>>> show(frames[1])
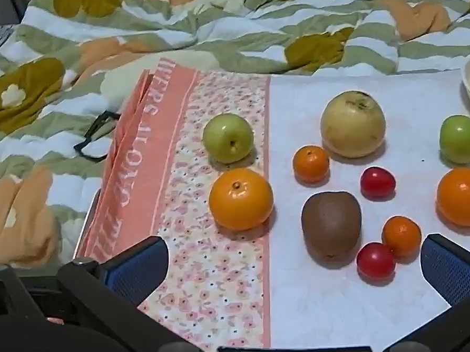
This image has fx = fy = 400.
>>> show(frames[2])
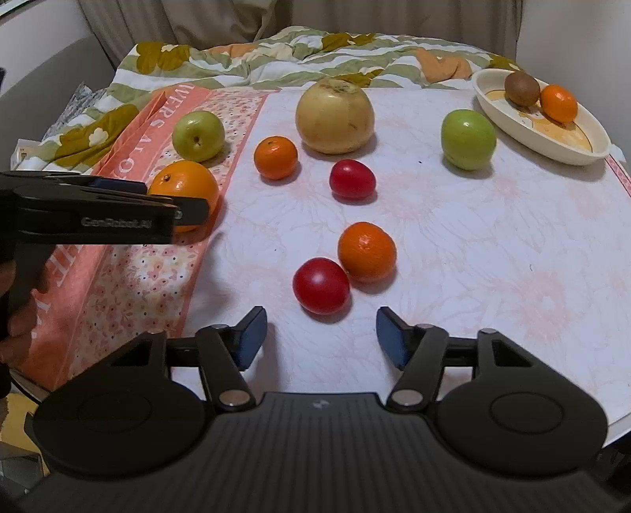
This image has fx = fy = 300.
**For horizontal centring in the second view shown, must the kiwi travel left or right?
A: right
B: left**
B

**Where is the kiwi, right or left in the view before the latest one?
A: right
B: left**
A

